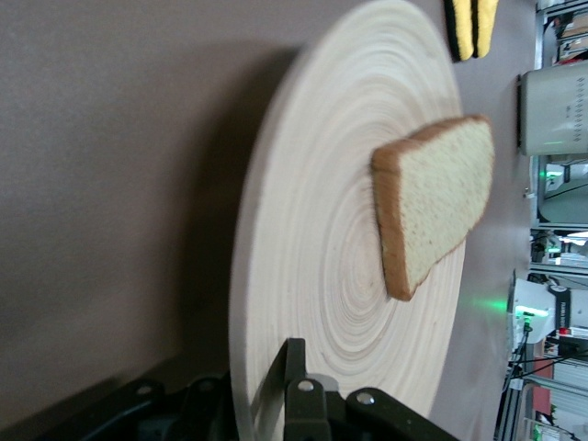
1. The bread at pixel <432, 201> and the plate at pixel <330, 230>: distance (millimetres)? Number only.
102
2. Tell me by how much pixel <573, 312> is farther from the camera than pixel <421, 199>. In millimetres, please. Number only.
748
3. Compare the depth of the bread at pixel <432, 201> and the plate at pixel <330, 230>. Which is farther?
bread
